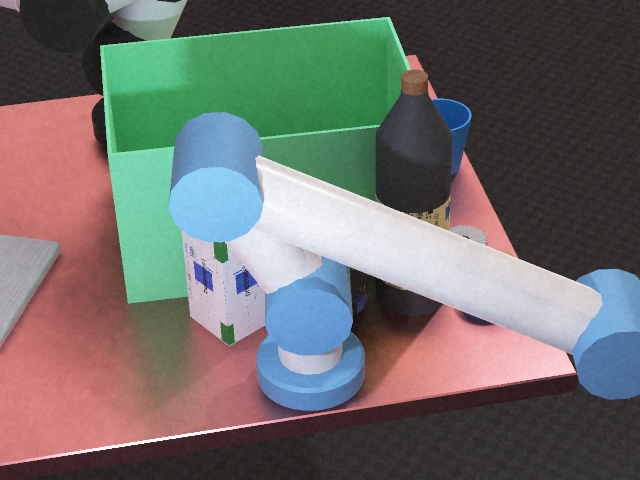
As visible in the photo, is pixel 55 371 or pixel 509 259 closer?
pixel 509 259

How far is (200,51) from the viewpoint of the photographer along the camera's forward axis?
1919 mm

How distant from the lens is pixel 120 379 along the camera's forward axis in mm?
1712

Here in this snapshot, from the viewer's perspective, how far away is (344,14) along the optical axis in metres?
3.786

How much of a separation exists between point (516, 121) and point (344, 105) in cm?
142.1

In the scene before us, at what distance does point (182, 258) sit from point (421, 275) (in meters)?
0.388

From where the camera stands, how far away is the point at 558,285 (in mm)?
1532

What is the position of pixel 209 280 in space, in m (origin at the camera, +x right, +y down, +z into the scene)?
(-0.129, 0.047, 1.719)

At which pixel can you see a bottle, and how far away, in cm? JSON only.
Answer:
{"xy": [413, 175], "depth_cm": 166.5}

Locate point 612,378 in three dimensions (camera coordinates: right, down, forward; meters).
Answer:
(0.305, 0.144, 1.532)

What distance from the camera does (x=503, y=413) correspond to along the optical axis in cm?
260.0

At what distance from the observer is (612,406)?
2607mm

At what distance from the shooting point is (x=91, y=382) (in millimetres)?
1709

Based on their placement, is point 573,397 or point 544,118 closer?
point 573,397

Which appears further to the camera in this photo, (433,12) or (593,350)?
(433,12)

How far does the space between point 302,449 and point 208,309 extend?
2.766 feet

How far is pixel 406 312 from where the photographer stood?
178.7 centimetres

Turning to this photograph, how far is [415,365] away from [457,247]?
24.1 cm
